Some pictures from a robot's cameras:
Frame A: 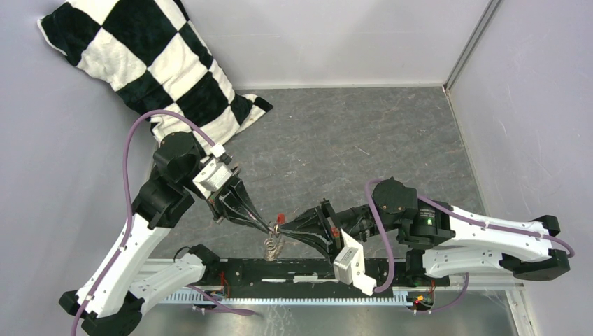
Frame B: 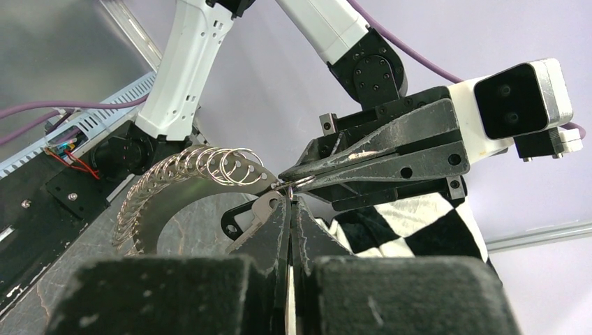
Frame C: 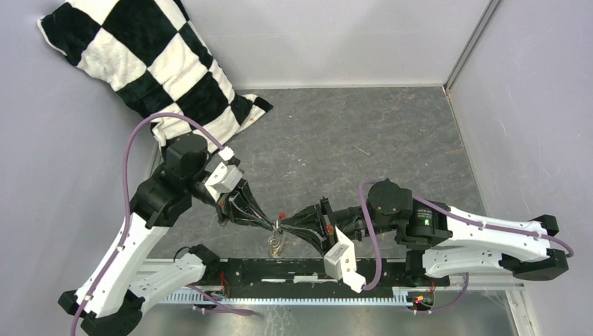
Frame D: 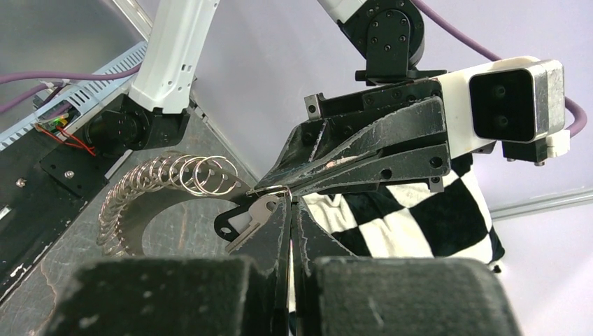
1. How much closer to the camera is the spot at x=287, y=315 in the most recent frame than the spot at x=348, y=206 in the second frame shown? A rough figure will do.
7 inches
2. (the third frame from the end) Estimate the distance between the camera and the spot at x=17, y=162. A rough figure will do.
~15 inches
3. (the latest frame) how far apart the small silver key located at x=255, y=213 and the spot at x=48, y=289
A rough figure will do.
~14 inches
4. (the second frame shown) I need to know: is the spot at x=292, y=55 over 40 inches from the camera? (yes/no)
No
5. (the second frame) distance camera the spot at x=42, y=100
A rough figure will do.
~17 inches
